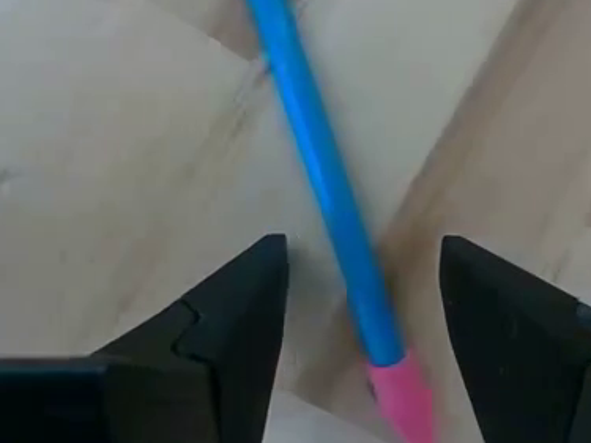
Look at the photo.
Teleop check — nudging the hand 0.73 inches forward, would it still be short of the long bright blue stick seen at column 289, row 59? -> no
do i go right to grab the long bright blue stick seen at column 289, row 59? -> no
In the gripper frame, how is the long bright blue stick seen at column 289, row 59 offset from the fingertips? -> left: 0.7 inches / up: 1.6 inches / forward: 0.3 inches
